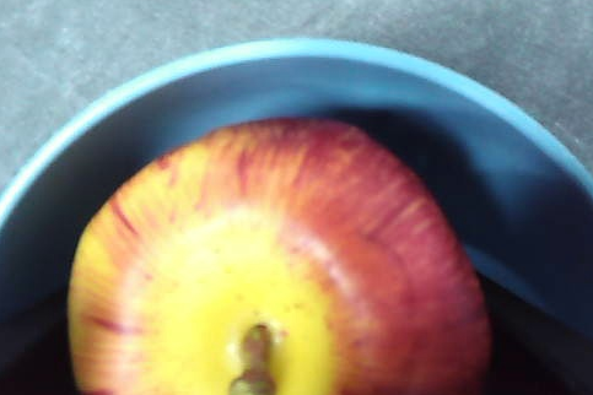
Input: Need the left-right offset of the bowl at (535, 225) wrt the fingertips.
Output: Right: 2.0 inches.
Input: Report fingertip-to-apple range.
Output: 1.9 inches.
